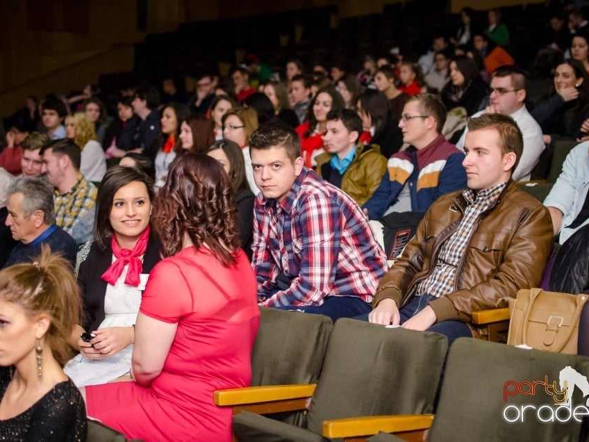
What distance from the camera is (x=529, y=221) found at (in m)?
2.50

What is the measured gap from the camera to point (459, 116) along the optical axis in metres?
4.84

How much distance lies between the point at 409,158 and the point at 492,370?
2106mm

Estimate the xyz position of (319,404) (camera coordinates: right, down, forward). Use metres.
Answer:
(0.07, 0.52, 2.15)

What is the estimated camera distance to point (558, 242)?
3177 mm

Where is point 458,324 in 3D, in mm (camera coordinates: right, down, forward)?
(526, 332, 2454)

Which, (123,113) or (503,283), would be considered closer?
(503,283)

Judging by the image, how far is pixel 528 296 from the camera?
2331mm

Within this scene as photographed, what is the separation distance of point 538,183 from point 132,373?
7.69 feet

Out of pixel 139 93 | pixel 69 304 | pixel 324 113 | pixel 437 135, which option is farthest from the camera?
pixel 139 93

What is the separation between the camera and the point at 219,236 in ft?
6.52

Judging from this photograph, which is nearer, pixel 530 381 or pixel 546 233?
pixel 530 381

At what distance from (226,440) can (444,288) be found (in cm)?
99

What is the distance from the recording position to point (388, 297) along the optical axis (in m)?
2.61

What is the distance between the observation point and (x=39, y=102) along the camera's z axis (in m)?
9.34

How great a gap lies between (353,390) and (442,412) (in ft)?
0.96

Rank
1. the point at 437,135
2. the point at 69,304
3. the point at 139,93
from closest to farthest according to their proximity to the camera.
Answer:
1. the point at 69,304
2. the point at 437,135
3. the point at 139,93

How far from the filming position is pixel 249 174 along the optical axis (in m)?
4.27

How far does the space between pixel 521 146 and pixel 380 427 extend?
1.24 m

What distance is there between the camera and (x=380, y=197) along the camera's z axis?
388cm

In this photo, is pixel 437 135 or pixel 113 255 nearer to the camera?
pixel 113 255

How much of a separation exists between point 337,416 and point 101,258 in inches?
39.0

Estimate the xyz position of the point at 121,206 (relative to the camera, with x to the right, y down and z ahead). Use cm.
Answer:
(-57, -5, 251)
